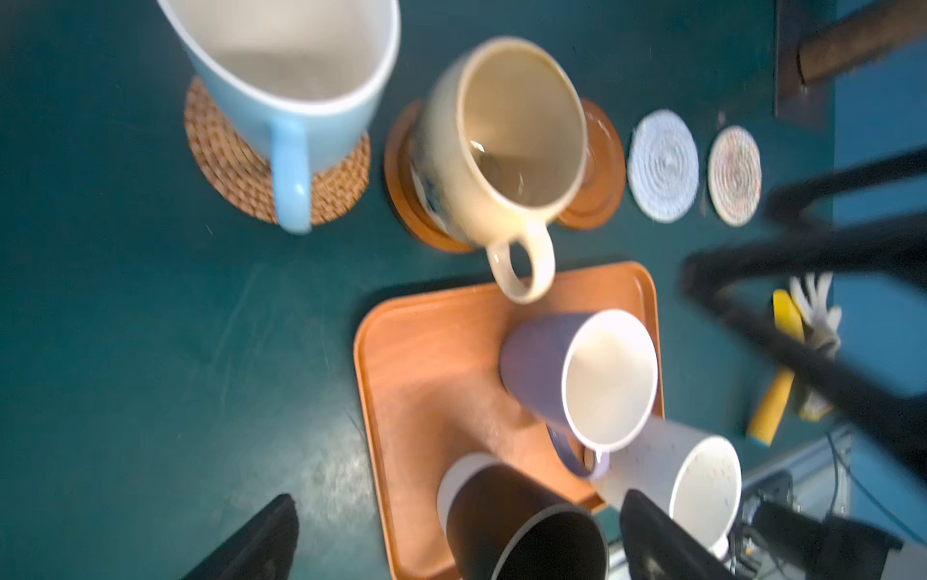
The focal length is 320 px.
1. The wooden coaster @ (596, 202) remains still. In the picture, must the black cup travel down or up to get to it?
up
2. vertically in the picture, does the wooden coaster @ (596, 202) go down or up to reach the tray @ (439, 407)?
down
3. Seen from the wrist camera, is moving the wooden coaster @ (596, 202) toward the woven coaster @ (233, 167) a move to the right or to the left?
left
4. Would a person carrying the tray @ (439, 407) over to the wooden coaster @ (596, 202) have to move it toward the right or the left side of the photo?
right
